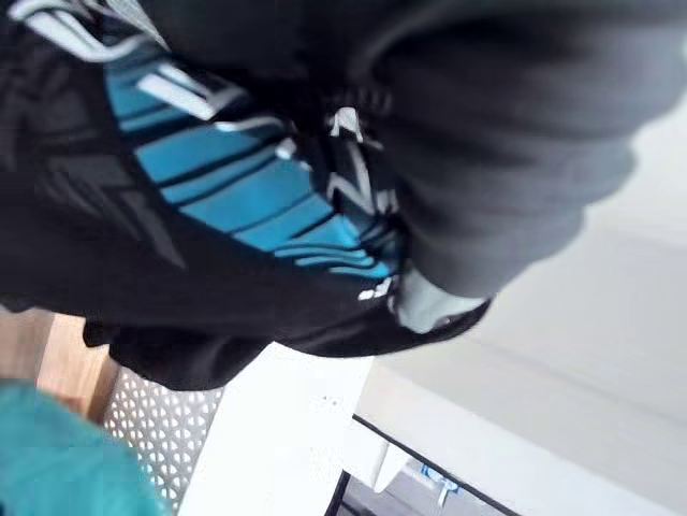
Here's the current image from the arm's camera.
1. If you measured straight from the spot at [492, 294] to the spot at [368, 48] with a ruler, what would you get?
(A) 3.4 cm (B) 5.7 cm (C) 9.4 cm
B
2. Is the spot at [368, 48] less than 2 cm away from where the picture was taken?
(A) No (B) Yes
A
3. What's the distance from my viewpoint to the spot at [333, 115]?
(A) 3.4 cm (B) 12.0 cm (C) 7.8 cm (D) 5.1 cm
C
